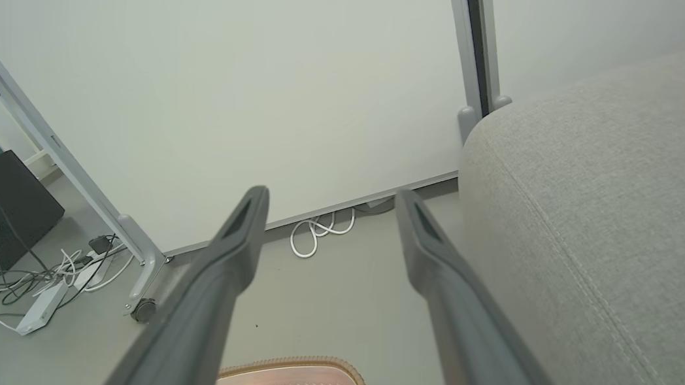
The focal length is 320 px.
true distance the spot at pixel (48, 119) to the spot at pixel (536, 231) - 1.01 m
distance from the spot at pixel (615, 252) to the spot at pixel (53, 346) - 1.32 m
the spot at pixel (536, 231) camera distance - 0.29 m
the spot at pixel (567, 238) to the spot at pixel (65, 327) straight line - 1.33 m
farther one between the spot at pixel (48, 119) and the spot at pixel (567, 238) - The spot at pixel (48, 119)
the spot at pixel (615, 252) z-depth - 0.23 m
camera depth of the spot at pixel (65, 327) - 0.96 m
